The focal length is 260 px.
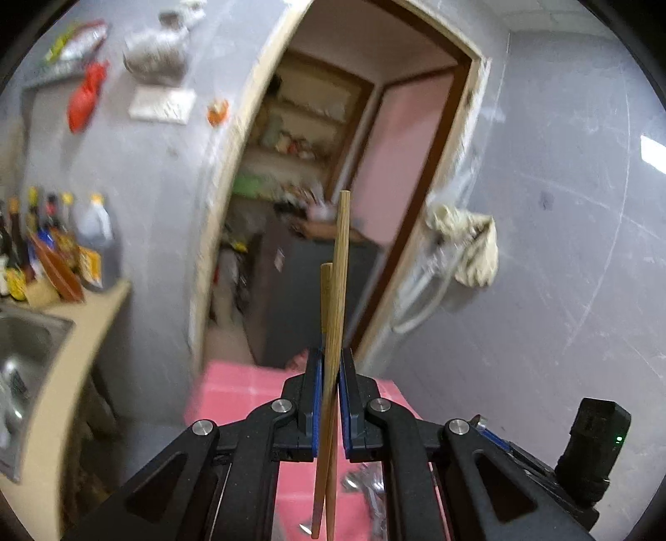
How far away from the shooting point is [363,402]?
0.085m

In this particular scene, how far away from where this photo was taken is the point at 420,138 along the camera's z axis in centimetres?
115.9

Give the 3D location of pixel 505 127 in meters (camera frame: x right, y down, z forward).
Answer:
(0.685, -0.627, 0.661)

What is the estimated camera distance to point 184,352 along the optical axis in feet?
2.554

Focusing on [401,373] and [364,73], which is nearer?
[401,373]

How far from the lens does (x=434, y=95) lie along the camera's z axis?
3.433 ft

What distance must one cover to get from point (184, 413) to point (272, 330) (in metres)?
0.634

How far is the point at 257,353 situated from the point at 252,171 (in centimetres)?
131.5

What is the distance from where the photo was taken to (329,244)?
1205mm

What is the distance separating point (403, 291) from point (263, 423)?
940 mm

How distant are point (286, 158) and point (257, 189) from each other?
0.358 meters

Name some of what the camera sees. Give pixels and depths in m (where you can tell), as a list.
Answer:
- pink checked tablecloth (233, 391): 0.441 m
- sink (25, 346)
- doorway (333, 167): 1.854 m

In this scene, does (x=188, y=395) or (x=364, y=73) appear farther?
(x=364, y=73)

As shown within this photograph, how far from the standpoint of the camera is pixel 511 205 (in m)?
0.677

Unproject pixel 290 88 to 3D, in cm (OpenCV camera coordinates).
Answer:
(-29.2, -153.9, 149.4)

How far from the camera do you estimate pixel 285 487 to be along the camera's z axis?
0.310 meters

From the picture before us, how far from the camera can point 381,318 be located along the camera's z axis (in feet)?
3.438

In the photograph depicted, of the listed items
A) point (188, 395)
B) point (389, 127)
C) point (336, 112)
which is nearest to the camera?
point (188, 395)
